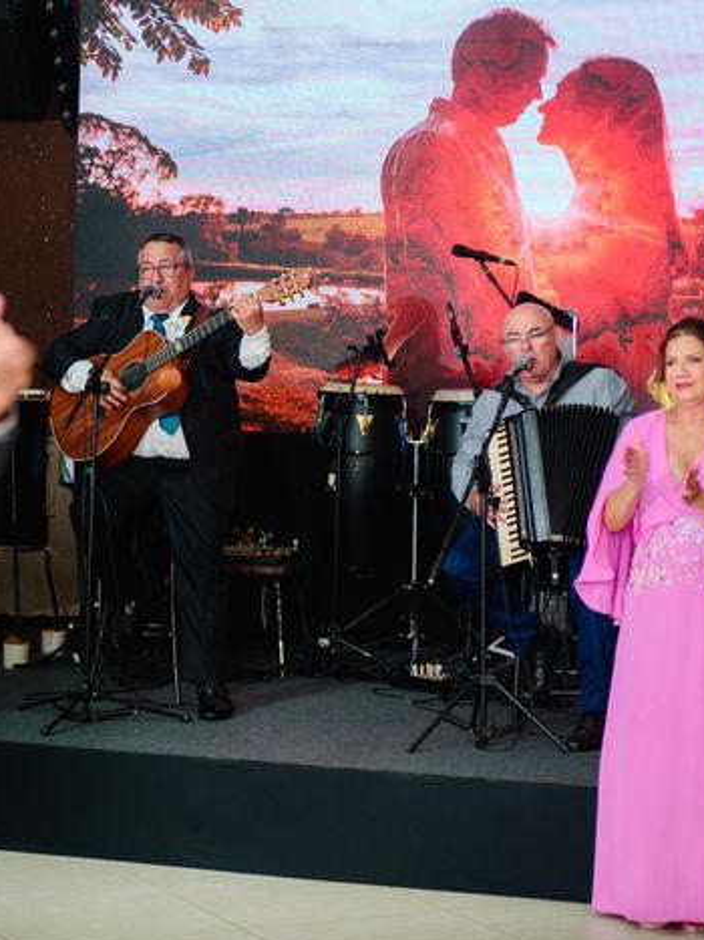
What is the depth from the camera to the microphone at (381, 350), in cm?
737.9
